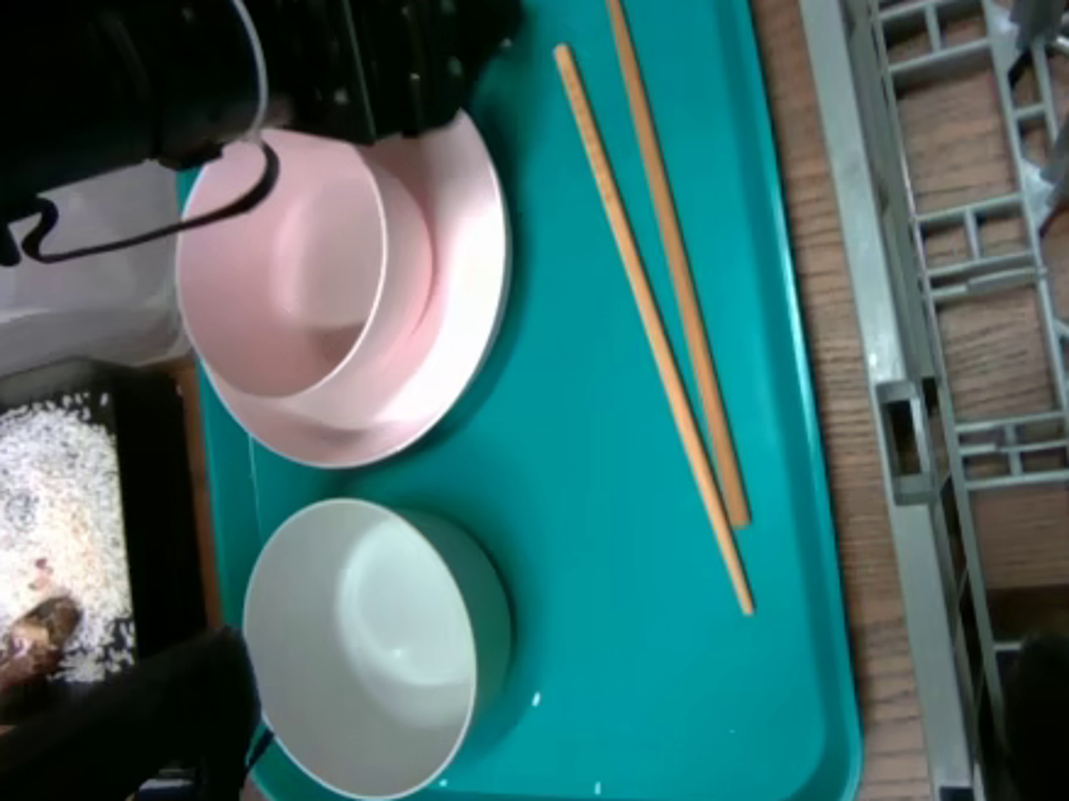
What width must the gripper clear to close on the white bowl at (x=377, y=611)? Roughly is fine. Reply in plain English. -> Approximately 113 millimeters.
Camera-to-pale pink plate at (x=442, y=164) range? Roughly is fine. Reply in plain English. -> Approximately 334 millimeters.
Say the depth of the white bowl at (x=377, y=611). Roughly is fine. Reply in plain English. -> The white bowl at (x=377, y=611) sits about 367 millimeters away.
